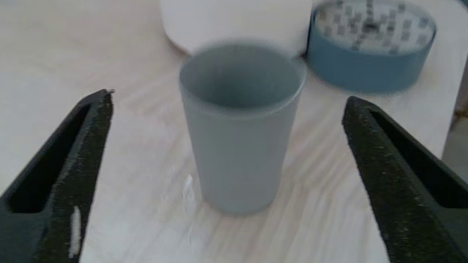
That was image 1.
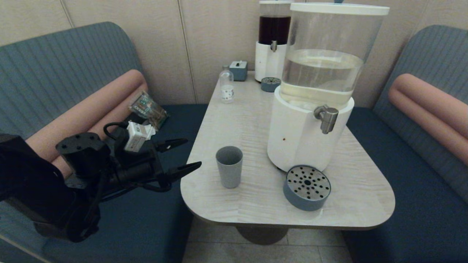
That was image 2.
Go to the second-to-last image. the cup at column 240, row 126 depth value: 22.8cm
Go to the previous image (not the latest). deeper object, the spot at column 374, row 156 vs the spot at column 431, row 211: the spot at column 374, row 156
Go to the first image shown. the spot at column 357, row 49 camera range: 38.0cm
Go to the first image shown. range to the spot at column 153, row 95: 42.4cm
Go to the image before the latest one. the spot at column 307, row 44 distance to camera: 43.9cm
